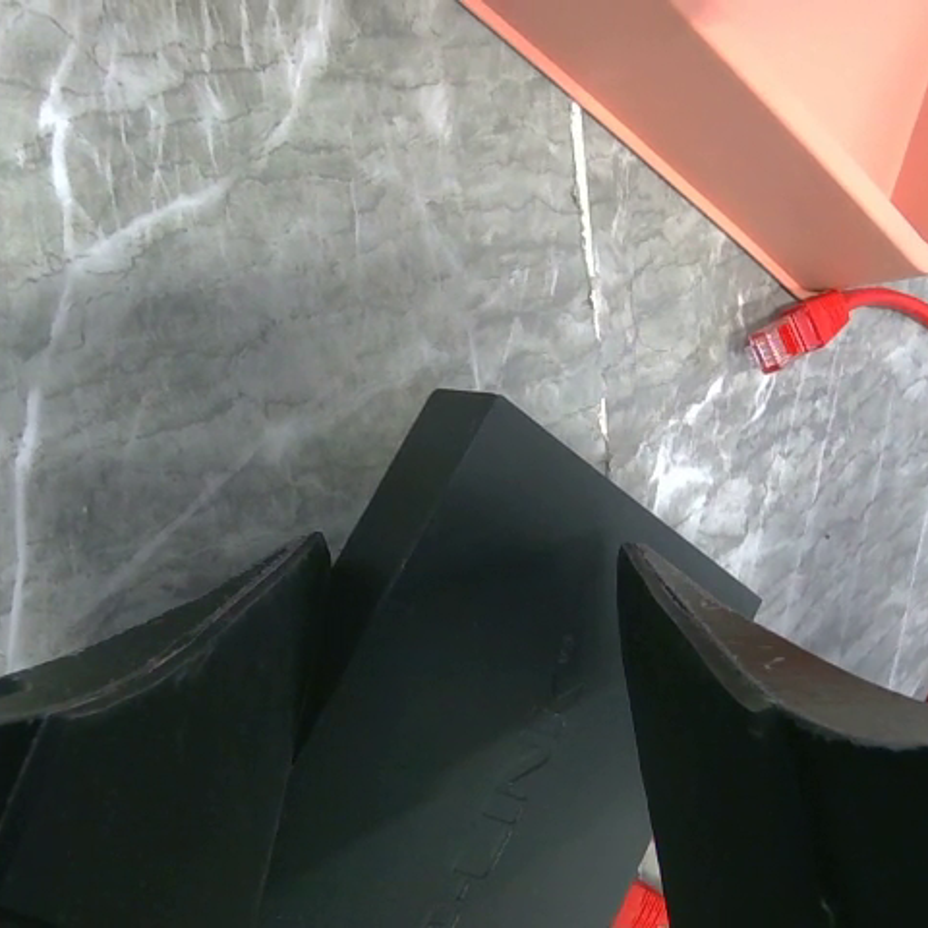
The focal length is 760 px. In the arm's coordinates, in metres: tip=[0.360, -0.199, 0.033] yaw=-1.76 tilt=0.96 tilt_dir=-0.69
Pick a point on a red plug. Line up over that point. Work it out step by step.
Red plug: at (816, 319)
Where the gripper would land: (468, 558)
Gap right in the picture ≈ 0.114 m
Gap up in the picture ≈ 0.054 m
Picture right, in the arm's axes = (cos(yaw), sin(yaw)) = (cos(-1.76), sin(-1.76)) = (-0.188, -0.982)
Picture up, in the arm's axes = (-sin(yaw), cos(yaw)) = (0.982, -0.188)
Move = gap right * picture right + gap up * picture up = 0.114 * (-0.188, -0.982) + 0.054 * (0.982, -0.188) = (0.032, -0.122) m
Target = tip + move = (0.360, -0.199) + (0.032, -0.122) = (0.392, -0.321) m
Distance to move = sqrt(0.032^2 + (-0.122)^2) = 0.126 m
Lined up to begin with (within 0.02 m)? 0.126 >= 0.02, so no
